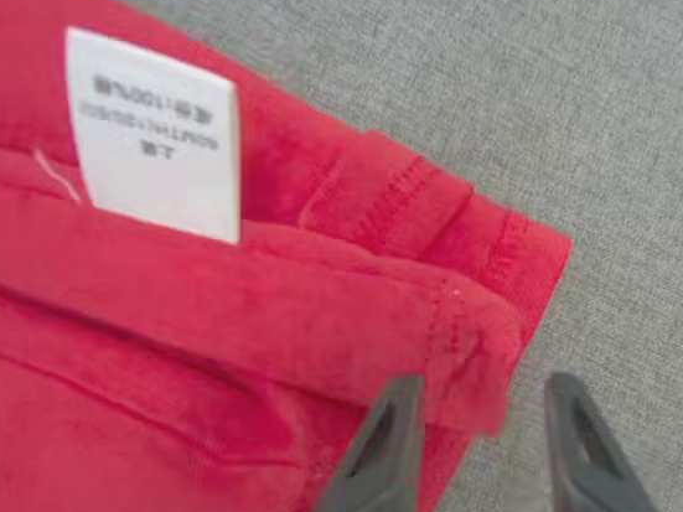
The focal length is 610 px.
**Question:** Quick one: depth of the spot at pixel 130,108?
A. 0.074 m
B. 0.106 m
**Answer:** B

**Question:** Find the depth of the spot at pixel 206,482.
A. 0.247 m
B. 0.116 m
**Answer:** B

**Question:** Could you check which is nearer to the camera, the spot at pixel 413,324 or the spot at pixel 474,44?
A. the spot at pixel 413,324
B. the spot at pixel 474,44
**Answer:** A

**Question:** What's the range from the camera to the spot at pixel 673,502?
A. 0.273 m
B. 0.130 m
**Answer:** B

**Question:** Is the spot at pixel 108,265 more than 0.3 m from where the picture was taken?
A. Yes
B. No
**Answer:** B

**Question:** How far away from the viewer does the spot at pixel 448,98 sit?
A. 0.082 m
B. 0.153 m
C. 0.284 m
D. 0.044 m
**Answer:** B

